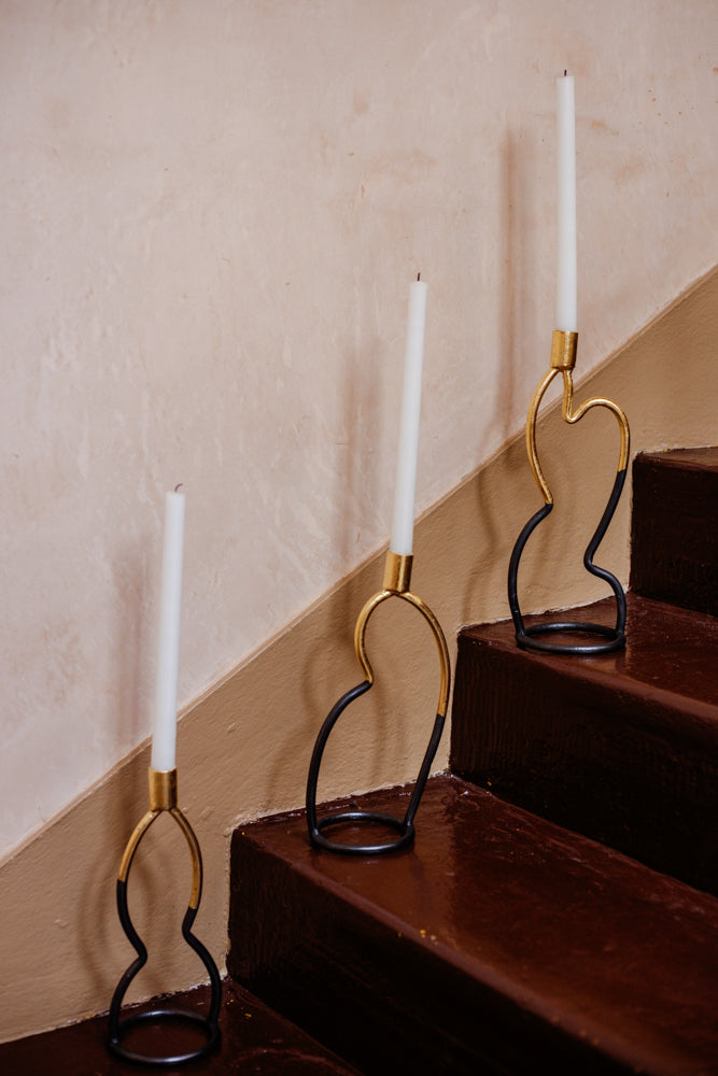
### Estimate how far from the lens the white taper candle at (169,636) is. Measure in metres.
1.226 m.

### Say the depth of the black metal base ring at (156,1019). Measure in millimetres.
1316 mm.

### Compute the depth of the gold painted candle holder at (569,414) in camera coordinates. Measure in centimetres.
141.3 cm.

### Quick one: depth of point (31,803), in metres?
1.275 m.

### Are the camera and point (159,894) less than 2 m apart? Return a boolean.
True

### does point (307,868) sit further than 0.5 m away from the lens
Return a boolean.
True

